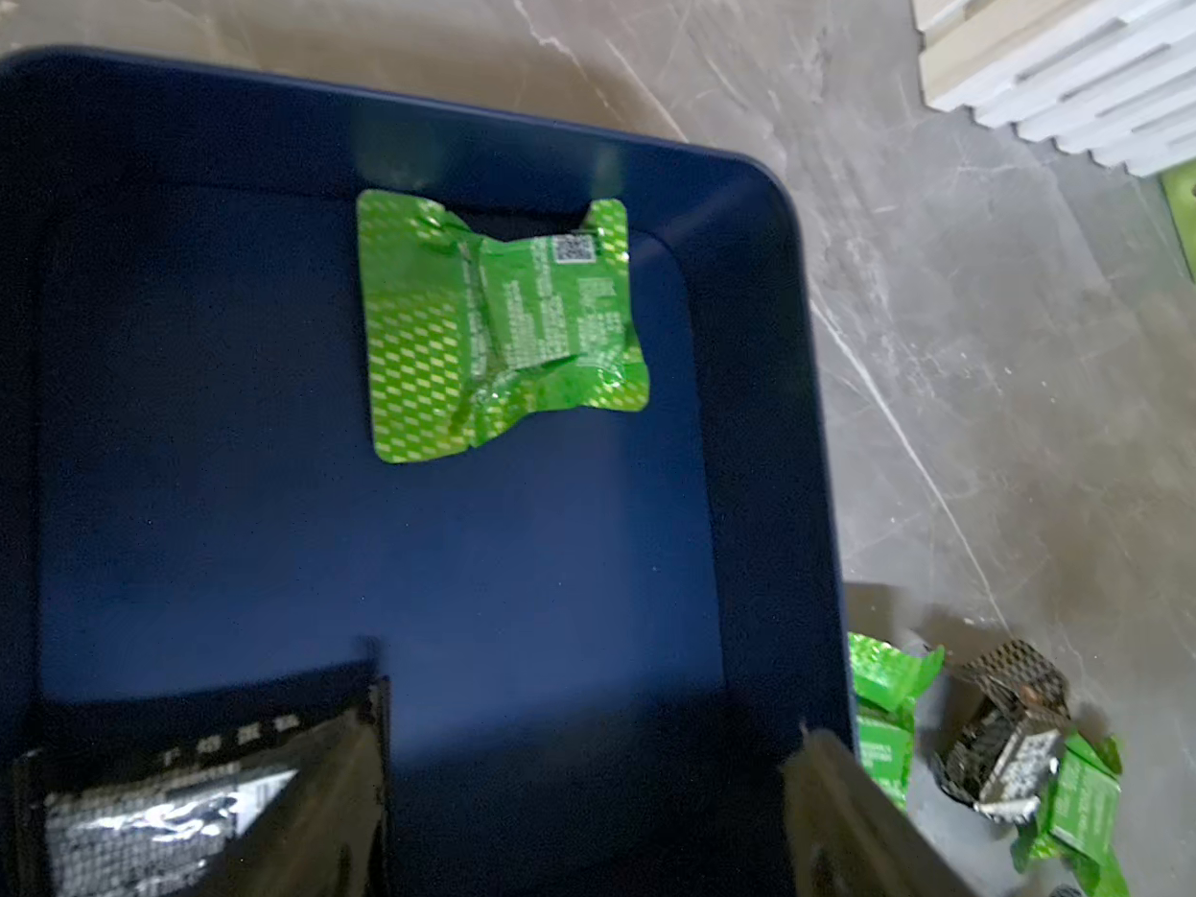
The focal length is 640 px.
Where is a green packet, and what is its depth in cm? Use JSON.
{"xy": [498, 321], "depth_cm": 18.1}
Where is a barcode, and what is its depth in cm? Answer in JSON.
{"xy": [574, 249], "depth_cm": 19.4}
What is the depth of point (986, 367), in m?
0.306
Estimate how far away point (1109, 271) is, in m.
0.363
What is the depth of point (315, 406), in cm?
17.4
